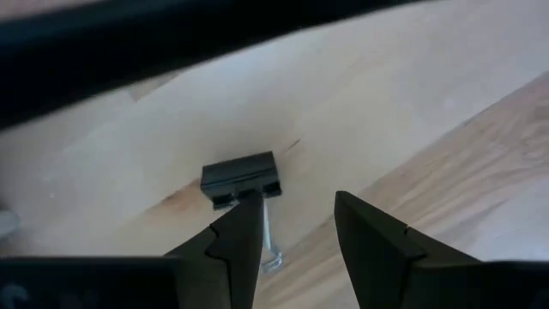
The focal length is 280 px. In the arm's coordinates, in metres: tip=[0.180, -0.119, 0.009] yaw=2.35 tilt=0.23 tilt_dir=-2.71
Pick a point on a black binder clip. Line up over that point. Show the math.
Black binder clip: at (242, 178)
Where the gripper would land: (294, 191)
Error right in the image ~ -0.024 m
Error up in the image ~ 0.008 m
Image right, in the arm's axes = (cos(yaw), sin(yaw)) = (cos(2.35), sin(2.35)) = (-0.703, 0.711)
Image up, in the arm's axes = (-sin(yaw), cos(yaw)) = (-0.711, -0.703)
Move = error right * image right + error up * image up = -0.024 * (-0.703, 0.711) + 0.008 * (-0.711, -0.703) = (0.011, -0.023) m
New position = tip + move = (0.180, -0.119) + (0.011, -0.023) = (0.191, -0.142) m
Distance to move = sqrt(0.011**2 + (-0.023)**2) = 0.025 m
Already lined up (within 0.02 m)? 0.025 >= 0.02, so no
